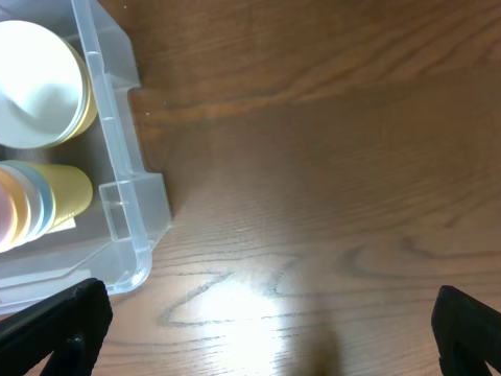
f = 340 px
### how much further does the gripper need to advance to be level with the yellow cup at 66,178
roughly 24.5 centimetres

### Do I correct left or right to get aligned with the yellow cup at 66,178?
left

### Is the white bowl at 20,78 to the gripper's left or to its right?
left

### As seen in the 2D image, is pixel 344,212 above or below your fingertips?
above

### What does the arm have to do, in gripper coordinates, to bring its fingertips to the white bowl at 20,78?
25.3 centimetres left / 2.9 centimetres up / 28.3 centimetres forward

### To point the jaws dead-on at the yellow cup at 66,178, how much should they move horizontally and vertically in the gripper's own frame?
20.7 centimetres left / 6.4 centimetres down

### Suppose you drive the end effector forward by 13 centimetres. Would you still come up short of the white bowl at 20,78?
yes

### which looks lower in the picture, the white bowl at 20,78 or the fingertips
the fingertips

